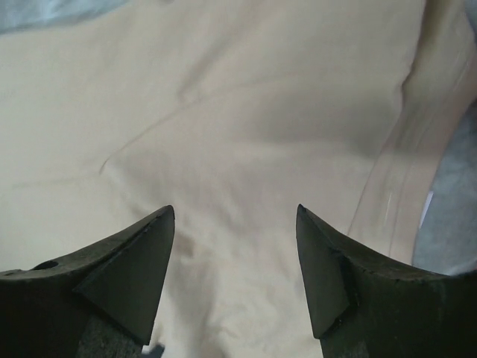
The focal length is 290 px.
[INFO] TCP lateral offset to the tan cloth at x=232, y=112: Left: 0.3 cm
[INFO] axial distance tip to the tan cloth at x=232, y=112: 7.5 cm
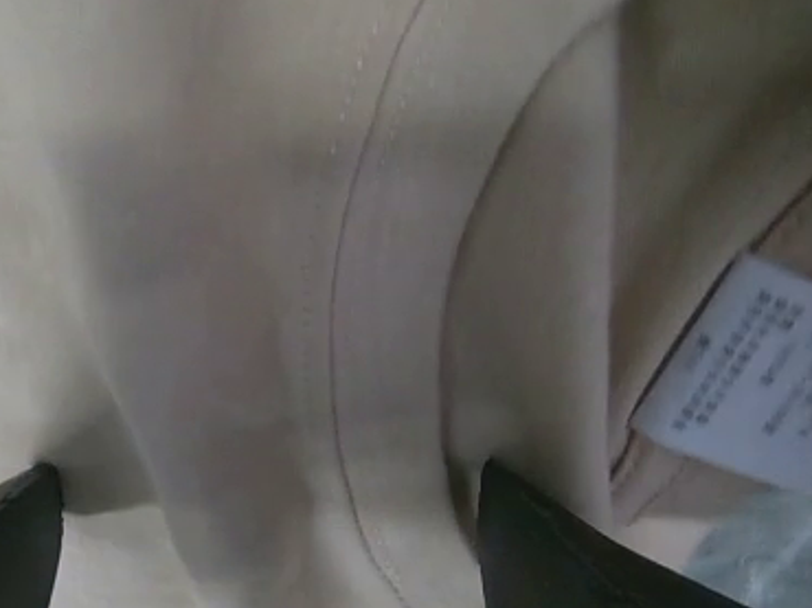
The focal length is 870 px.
[INFO] TCP lateral offset to the tan cloth at x=266, y=194: Right: 0.1 cm
[INFO] axial distance tip to the tan cloth at x=266, y=194: 1.7 cm
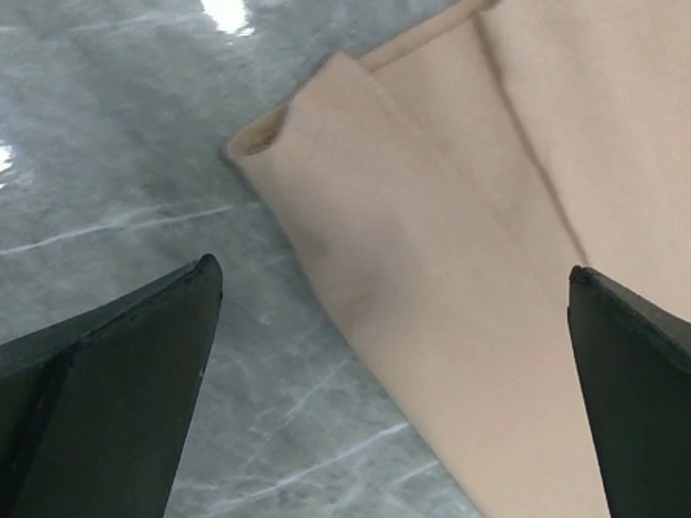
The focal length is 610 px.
[INFO] TCP lateral offset to the tan cloth at x=558, y=124: Right: 7.0 cm
[INFO] axial distance tip to the tan cloth at x=558, y=124: 12.6 cm
